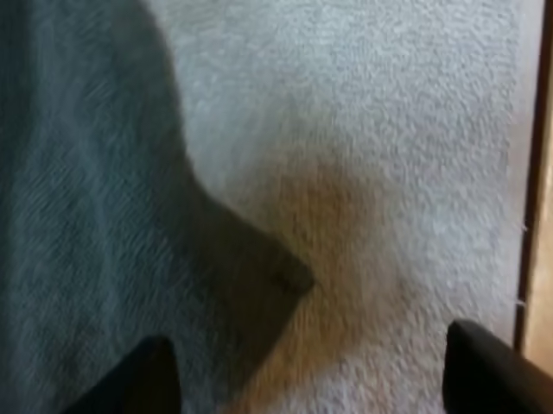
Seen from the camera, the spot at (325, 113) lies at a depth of 0.162 meters.
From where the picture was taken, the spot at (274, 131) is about 0.164 meters away.
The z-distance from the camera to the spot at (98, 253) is 0.171 meters.
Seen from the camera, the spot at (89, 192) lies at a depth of 0.170 meters.
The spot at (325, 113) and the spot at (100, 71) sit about 0.072 meters from each other.
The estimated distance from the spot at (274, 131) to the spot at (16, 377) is 0.119 meters.
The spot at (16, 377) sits 0.177 meters from the camera.
